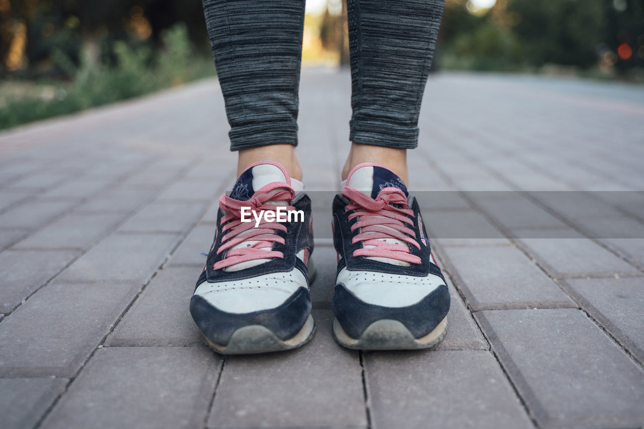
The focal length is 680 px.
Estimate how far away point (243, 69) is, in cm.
62.3
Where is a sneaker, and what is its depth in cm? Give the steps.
Pixel: (257, 269)
Endpoints: (246, 352), (271, 163)
Size in pixels = √((271 − 246)² + (352 − 163)²) = 191 px
Real size ≈ 16.3 cm
Depth = focal length × real size / size in pixels = 680 × 16.3 / 191 = 58.0 cm
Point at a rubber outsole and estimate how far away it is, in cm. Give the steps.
Pixel: (388, 336)
Endpoints: (334, 336), (444, 336)
Size in pixels = 444 − 334 = 110 px
Real size ≈ 8.8 cm
Depth = focal length × real size / size in pixels = 680 × 8.8 / 110 = 54.4 cm
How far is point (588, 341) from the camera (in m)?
0.57
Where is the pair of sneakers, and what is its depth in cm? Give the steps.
Pixel: (285, 268)
Endpoints: (204, 268), (439, 270)
Size in pixels = √((439 − 204)² + (270 − 268)²) = 235 px
Real size ≈ 20.2 cm
Depth = focal length × real size / size in pixels = 680 × 20.2 / 235 = 58.5 cm
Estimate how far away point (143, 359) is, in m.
0.55
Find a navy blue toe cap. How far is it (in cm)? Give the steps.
Pixel: (266, 318)
Endpoints: (195, 322), (310, 313)
Size in pixels = √((310 − 195)² + (322 − 313)²) = 115 px
Real size ≈ 9.3 cm
Depth = focal length × real size / size in pixels = 680 × 9.3 / 115 = 55.0 cm
